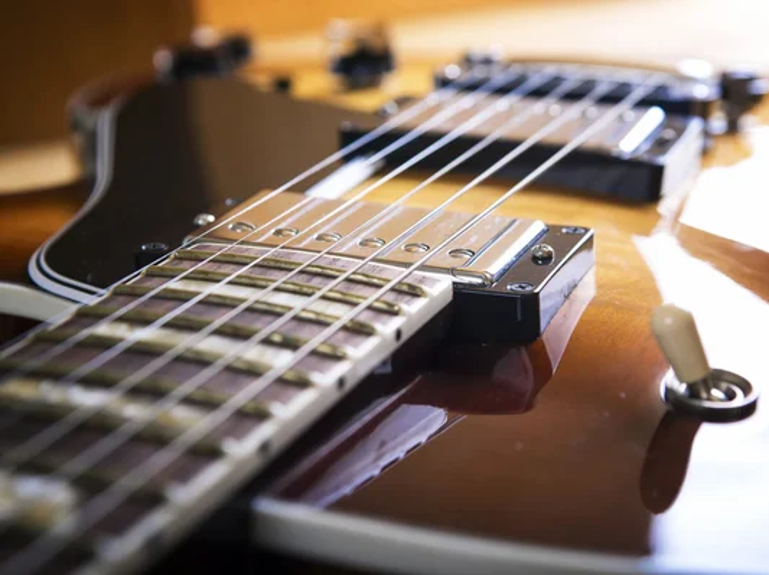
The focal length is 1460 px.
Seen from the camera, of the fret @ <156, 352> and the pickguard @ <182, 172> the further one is the pickguard.
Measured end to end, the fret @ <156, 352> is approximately 5.1 cm.
